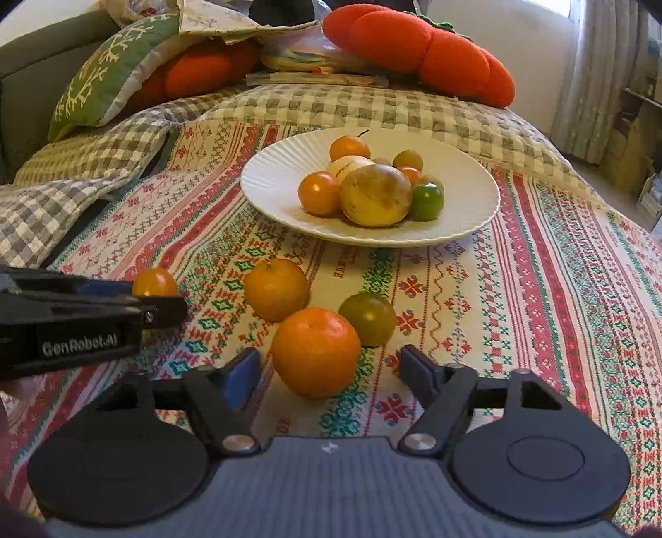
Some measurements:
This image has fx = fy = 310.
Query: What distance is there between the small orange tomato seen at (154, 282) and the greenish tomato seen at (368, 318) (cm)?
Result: 12.5
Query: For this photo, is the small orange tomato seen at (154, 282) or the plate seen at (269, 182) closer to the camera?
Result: small orange tomato
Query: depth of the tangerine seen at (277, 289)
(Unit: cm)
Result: 16.9
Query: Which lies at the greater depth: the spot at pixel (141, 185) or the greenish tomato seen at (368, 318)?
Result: spot at pixel (141, 185)
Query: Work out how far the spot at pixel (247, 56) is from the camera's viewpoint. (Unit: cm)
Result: 49.9
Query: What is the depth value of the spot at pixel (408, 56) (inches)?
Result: 14.0
